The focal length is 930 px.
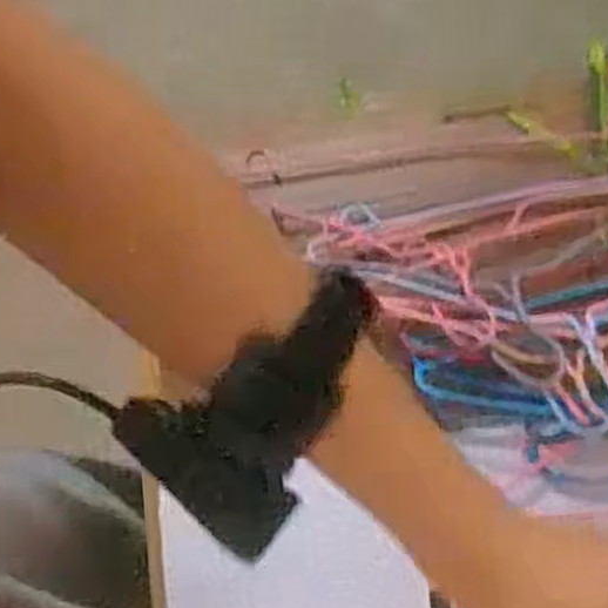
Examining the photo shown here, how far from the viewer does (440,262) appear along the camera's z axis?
29.07 inches

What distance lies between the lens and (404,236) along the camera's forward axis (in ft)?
2.537

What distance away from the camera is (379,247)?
0.767 meters

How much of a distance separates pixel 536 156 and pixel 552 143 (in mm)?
17

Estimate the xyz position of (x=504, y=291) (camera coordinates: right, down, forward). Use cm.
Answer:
(15.4, -1.0, 71.0)

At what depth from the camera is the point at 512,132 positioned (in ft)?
2.614

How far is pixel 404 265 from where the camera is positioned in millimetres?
750

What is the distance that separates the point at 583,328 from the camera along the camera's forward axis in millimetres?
683

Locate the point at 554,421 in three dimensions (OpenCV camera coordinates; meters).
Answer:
(0.191, 0.087, 0.685)

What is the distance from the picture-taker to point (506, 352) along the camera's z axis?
2.263 ft

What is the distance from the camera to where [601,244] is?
74.9cm

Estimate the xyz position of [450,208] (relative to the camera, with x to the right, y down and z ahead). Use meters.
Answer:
(0.122, -0.077, 0.777)

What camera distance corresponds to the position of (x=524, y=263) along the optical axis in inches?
29.80
